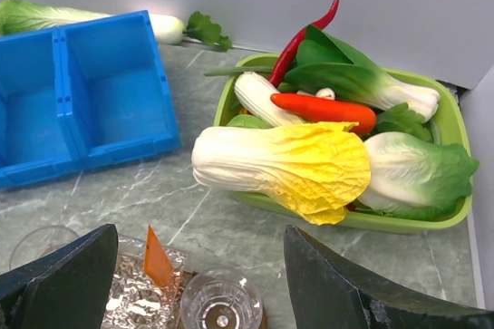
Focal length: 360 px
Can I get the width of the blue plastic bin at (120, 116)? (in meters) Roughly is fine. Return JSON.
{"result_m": 0.15}

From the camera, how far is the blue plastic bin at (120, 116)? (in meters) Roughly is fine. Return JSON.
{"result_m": 0.64}

